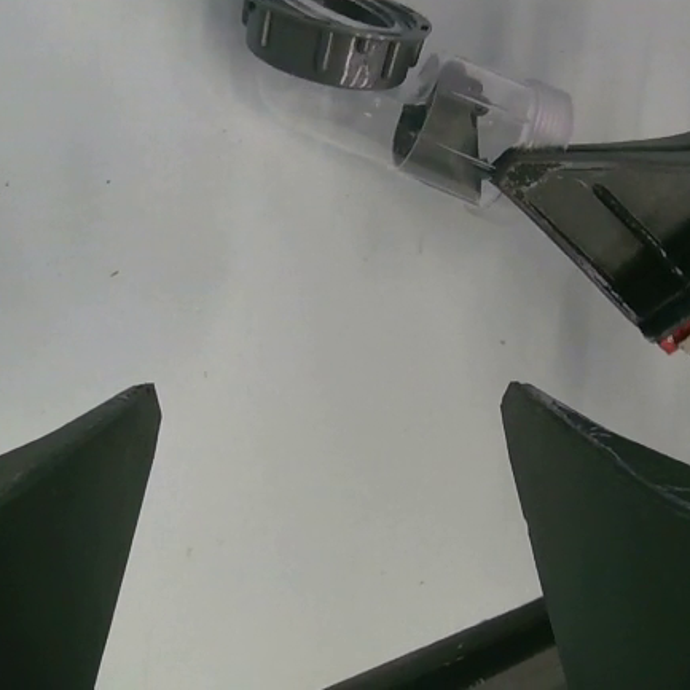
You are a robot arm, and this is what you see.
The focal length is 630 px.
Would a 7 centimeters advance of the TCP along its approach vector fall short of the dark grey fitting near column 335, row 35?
yes
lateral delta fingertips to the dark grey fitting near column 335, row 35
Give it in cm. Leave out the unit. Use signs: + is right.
+0.3
